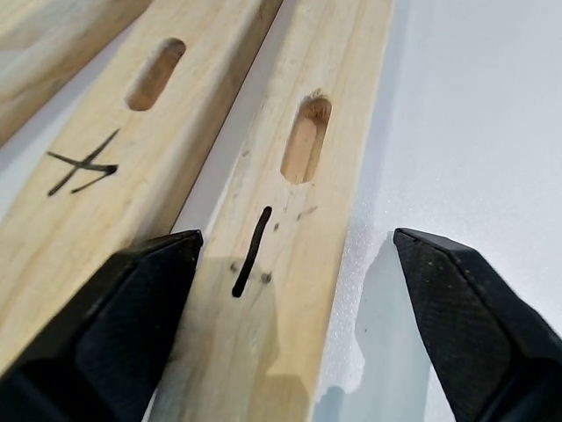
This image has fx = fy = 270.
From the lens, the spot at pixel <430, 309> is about 0.076 meters away.
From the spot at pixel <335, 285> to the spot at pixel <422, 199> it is 0.061 meters.
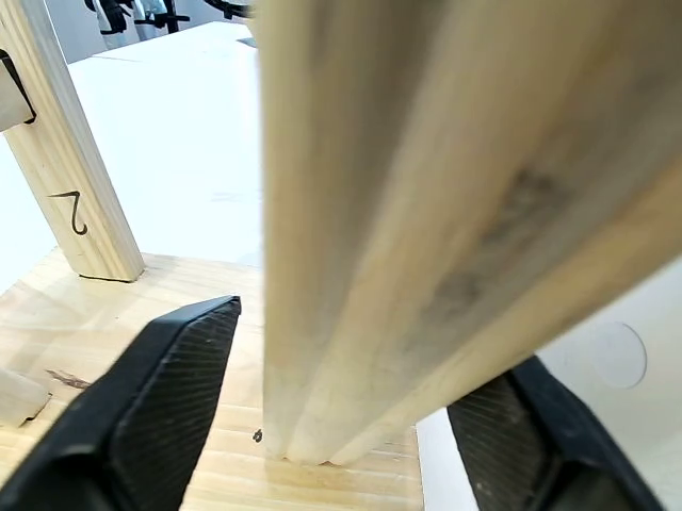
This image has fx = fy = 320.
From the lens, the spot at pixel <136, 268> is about 0.216 meters away.
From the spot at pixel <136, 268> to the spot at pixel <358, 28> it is 0.227 meters.
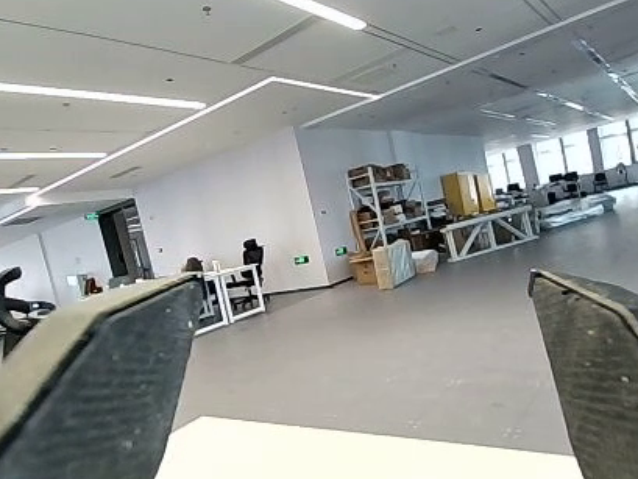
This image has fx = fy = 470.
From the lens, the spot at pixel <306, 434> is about 0.678 meters away.
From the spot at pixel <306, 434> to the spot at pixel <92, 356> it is 0.666 meters.
